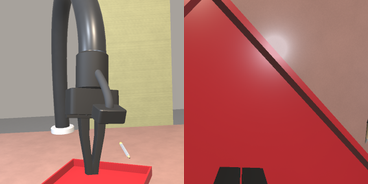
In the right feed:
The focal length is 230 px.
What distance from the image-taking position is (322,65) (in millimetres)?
173

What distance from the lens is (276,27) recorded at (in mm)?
162

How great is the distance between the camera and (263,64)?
15.8cm

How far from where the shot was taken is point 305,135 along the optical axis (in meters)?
0.17

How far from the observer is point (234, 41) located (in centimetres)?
15.1

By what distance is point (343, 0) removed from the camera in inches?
6.83

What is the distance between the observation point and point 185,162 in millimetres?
148

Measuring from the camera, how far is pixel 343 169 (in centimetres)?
18.2
